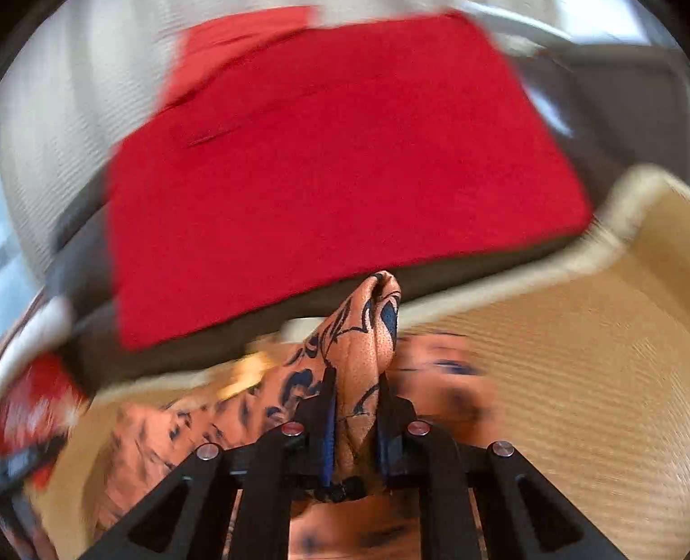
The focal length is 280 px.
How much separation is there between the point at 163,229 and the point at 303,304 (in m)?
0.330

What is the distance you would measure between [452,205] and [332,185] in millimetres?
187

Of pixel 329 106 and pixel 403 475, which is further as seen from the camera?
pixel 329 106

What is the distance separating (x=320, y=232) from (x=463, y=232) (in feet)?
0.712

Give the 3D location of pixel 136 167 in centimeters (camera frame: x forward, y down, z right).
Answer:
(46.7, -27.4, -49.2)

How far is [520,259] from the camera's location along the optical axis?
367mm

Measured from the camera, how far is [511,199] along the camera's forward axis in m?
0.369

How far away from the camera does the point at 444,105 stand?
38.7cm

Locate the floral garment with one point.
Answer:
(364,344)

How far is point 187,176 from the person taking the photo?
449 mm

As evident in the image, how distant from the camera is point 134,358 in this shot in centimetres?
45.6

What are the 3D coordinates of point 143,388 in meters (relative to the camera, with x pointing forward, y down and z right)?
(0.439, 0.227, -0.440)

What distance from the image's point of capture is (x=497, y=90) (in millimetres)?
383

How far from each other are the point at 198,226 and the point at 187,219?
3.2cm

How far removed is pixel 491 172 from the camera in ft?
1.230

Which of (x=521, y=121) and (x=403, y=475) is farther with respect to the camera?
(x=521, y=121)

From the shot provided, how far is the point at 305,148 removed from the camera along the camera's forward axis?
0.417 metres
